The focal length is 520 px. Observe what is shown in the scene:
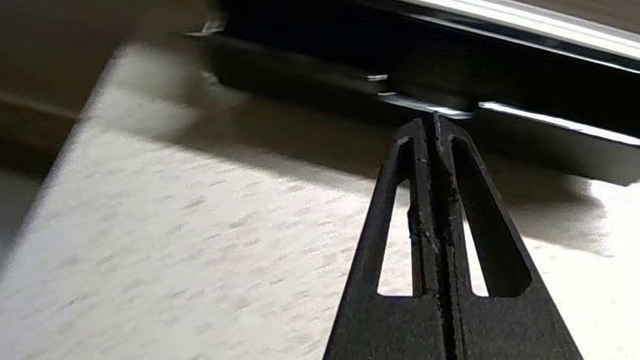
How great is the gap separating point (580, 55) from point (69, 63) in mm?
411

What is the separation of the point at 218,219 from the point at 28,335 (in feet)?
0.314

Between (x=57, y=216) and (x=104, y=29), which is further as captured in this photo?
(x=104, y=29)

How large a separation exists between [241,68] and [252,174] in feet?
0.175

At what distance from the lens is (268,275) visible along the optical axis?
0.814 ft

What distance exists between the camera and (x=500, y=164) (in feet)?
0.838

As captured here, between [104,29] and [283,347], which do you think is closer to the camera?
[283,347]

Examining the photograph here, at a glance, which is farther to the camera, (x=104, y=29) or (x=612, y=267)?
(x=104, y=29)

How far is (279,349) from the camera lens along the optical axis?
0.238 m

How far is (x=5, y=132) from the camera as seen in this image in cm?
58.1

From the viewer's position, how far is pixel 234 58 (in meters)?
0.240

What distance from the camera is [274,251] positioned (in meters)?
0.252

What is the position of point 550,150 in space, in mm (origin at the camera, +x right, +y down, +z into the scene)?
(109, -14, 231)

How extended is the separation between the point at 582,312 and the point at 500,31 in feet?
0.446

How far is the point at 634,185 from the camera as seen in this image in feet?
0.810

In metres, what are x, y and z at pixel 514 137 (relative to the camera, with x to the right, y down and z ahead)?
(0.091, -0.020, 0.231)

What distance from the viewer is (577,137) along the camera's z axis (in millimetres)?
213

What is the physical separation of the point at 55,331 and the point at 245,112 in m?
0.133

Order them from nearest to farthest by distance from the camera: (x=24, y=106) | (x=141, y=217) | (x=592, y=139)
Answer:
1. (x=592, y=139)
2. (x=141, y=217)
3. (x=24, y=106)

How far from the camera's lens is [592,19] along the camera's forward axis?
20.7 cm

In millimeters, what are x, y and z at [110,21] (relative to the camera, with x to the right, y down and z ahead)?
(-140, -107, 362)

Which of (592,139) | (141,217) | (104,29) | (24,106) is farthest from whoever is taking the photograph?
(24,106)

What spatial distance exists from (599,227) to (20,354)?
0.275 m
